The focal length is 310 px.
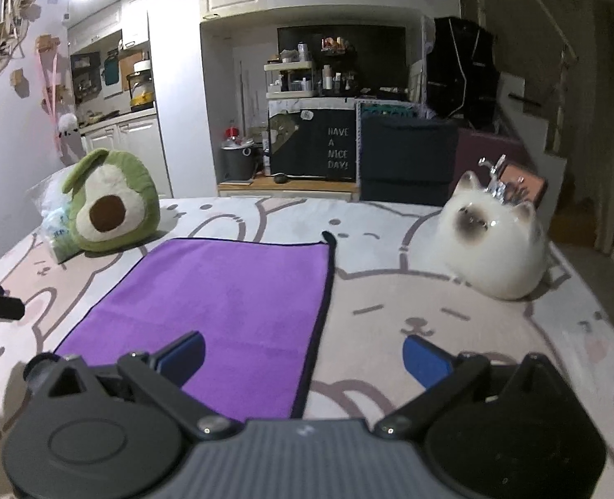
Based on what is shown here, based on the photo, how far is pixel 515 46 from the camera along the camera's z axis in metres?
1.279

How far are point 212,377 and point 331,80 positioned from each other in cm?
195.3

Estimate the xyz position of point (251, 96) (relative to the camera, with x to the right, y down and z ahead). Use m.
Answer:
(-0.434, -1.222, 2.201)

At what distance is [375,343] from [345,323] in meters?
0.040

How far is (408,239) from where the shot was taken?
44.4cm

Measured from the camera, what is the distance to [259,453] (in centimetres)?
4.6

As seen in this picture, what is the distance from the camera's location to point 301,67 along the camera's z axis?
1752 millimetres

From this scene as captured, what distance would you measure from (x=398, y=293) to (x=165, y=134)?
2230mm

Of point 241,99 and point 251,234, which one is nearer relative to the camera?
point 251,234

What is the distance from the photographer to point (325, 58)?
175.1cm

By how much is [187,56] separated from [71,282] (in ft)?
6.340

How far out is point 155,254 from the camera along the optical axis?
42.6 centimetres

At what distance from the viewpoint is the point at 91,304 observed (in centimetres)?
33.4

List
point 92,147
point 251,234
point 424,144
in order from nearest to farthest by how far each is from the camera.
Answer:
point 251,234, point 424,144, point 92,147

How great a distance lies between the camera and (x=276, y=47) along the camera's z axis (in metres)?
1.959

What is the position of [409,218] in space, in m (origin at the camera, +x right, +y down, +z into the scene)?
(0.175, -0.054, 0.504)

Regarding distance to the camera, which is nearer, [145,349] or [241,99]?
[145,349]

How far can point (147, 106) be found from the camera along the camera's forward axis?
1952mm

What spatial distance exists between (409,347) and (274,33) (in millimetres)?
2463

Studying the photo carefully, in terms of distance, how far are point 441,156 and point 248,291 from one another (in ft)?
3.224

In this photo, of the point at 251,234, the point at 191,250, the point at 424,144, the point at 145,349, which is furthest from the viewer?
the point at 424,144

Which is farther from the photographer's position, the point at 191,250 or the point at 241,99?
the point at 241,99

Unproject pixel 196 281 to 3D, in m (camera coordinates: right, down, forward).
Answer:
(-0.139, 0.039, 0.366)
